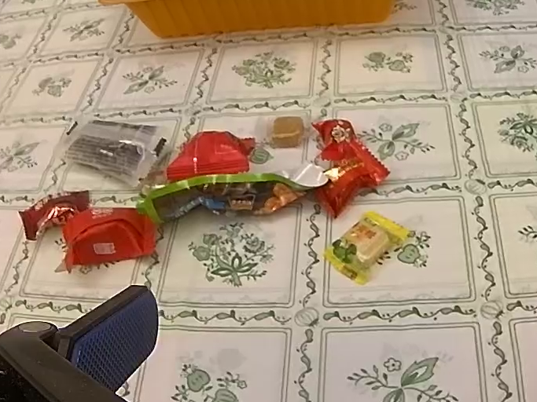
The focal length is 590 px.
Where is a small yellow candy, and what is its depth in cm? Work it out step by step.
Pixel: (368, 245)
Edge pixels: (339, 271), (390, 220)
Span in the image = √((390 − 339)² + (271 − 220)²) = 72 px
Real span ≈ 4.4 cm
Distance = focal length × real span ÷ span in the image = 590 × 4.4 ÷ 72 = 36.1 cm
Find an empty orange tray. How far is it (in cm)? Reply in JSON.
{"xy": [265, 5], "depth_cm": 47.0}
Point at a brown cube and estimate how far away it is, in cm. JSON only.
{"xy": [286, 133], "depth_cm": 40.2}
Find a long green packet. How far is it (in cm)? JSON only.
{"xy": [226, 197], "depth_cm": 34.9}
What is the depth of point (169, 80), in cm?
47.1
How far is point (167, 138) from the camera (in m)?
0.42
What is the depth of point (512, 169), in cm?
37.3
